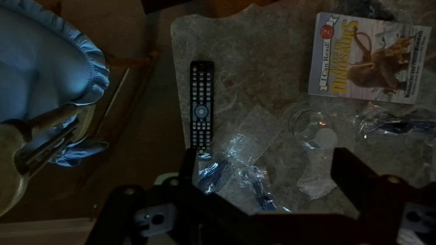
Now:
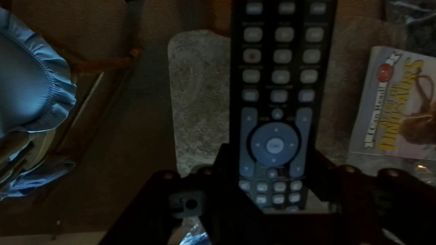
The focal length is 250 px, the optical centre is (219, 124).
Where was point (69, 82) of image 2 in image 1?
[104, 67]
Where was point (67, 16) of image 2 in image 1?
[101, 30]
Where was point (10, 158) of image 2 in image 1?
[63, 126]
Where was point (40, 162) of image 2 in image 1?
[83, 138]
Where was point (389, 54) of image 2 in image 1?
[328, 18]
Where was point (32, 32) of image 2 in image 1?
[79, 32]
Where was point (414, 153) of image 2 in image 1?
[364, 95]
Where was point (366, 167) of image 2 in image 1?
[323, 107]
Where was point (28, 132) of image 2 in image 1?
[76, 104]
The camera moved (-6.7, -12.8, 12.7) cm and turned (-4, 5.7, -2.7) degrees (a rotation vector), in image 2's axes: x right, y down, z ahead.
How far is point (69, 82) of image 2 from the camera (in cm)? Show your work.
Same point in image 1: (104, 67)
Lens distortion: small
Corrected for the turn = (104, 67) rotated by (4, -5.7, 2.7) degrees = (73, 38)
Shift in y = 38 − 82 = -44 px
Pixels from centre = 38 − 124 = -86 px
Depth = (focal length × move down − pixels from centre × move ahead) ÷ shift = (250 × (-12.8) − (-86) × 12.7) ÷ (-44) = (-3200 − (-1092.2)) ÷ (-44) = -2107.8 ÷ (-44) = 47.9 cm
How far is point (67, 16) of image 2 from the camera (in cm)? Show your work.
Same point in image 1: (101, 30)
Lens distortion: small
Corrected for the turn = (101, 30) rotated by (4, -5.7, 2.7) degrees = (70, -3)
Shift in y = -3 − 16 = -19 px
Pixels from centre = -3 − 124 = -127 px
Depth = (focal length × move down − pixels from centre × move ahead) ÷ shift = (250 × (-12.8) − (-127) × 12.7) ÷ (-19) = (-3200 − (-1612.9)) ÷ (-19) = -1587.1 ÷ (-19) = 83.5 cm
